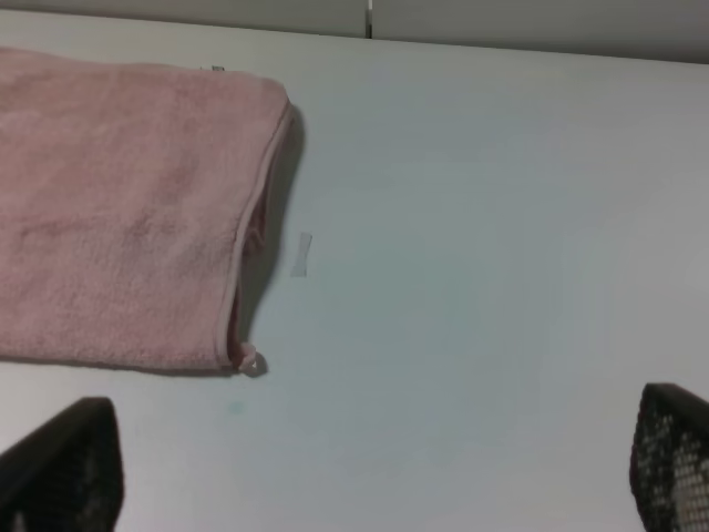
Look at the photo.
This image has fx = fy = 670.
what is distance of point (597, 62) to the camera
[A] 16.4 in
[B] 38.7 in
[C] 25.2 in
[C]
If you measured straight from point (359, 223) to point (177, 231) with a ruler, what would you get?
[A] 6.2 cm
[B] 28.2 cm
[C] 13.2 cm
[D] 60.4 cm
[C]
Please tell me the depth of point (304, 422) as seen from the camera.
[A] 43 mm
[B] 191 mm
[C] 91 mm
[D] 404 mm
[D]
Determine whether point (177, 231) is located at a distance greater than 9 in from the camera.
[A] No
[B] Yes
[B]
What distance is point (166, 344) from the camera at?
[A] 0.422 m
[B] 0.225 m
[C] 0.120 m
[A]
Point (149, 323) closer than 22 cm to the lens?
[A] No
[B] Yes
[A]
